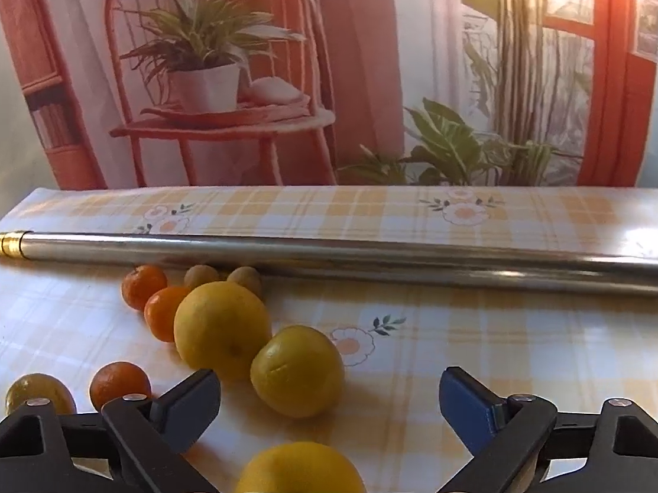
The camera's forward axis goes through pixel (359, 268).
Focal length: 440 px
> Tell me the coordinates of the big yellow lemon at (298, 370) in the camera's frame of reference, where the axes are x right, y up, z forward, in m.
(-0.016, -0.047, 0.202)
